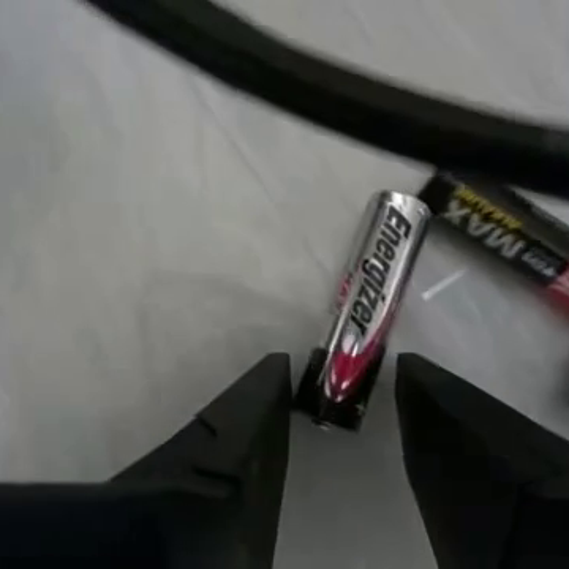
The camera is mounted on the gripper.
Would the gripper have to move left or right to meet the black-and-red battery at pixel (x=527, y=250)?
right
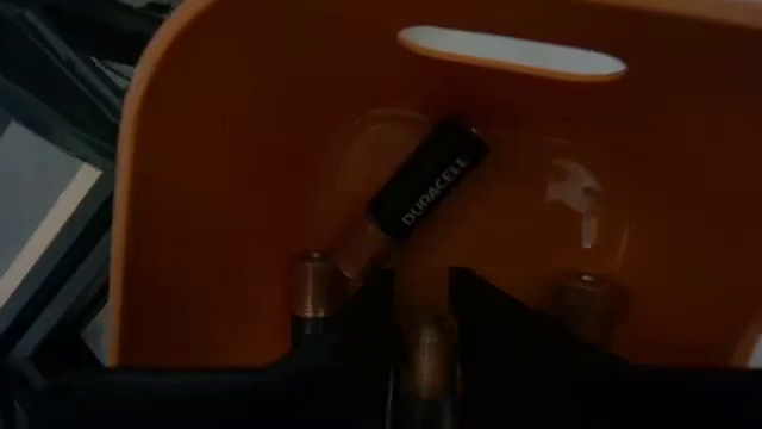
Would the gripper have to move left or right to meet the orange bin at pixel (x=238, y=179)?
left
